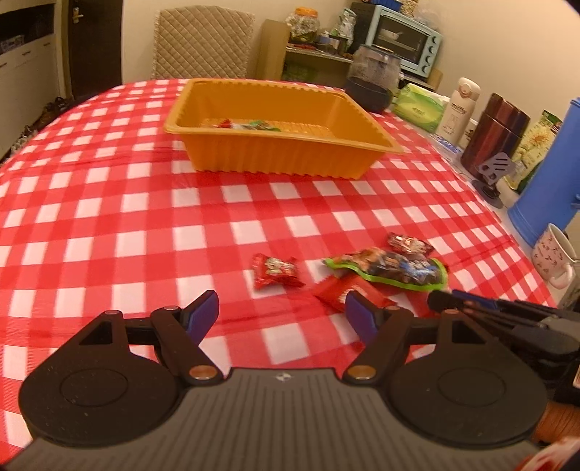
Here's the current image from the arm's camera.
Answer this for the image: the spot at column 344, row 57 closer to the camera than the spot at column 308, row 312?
No
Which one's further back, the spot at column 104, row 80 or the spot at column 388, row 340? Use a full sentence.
Of the spot at column 104, row 80 and the spot at column 388, row 340, the one with the larger depth is the spot at column 104, row 80.
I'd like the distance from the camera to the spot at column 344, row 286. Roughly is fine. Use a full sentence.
Along the camera's viewing axis, the spot at column 344, row 286 is 202mm out.
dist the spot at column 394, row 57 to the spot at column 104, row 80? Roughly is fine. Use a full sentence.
Measured in 3D, the distance from the spot at column 394, row 57 to the spot at column 104, row 80 is 2998mm.
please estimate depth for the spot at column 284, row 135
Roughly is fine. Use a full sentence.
The distance from the camera to the spot at column 284, row 135 is 259mm.
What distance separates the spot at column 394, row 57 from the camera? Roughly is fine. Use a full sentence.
The camera is separated from the spot at column 394, row 57 by 497mm.
